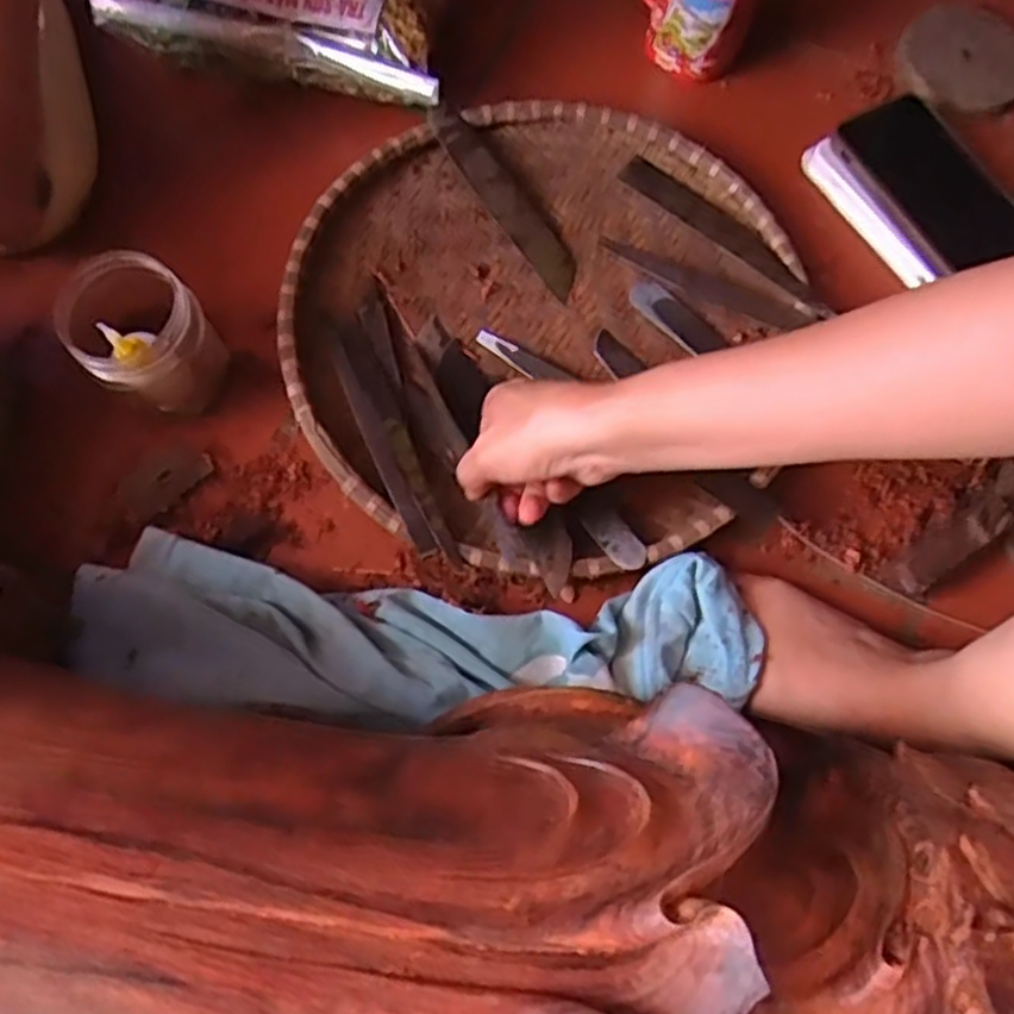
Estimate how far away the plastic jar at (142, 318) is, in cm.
50.3
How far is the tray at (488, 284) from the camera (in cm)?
55.2
